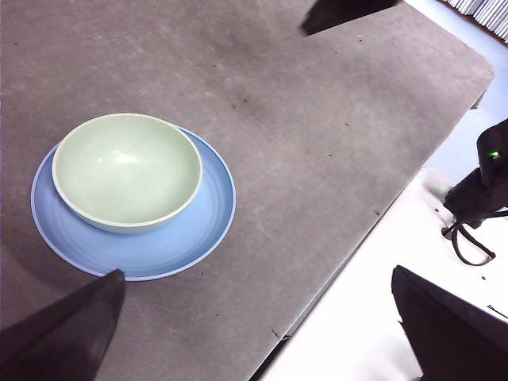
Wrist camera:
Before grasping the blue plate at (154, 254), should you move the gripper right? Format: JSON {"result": false}
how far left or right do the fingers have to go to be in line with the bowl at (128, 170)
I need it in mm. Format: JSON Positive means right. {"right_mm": -147}
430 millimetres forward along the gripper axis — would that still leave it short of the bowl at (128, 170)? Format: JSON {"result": false}
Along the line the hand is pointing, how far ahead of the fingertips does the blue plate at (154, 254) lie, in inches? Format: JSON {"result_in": 8.4}
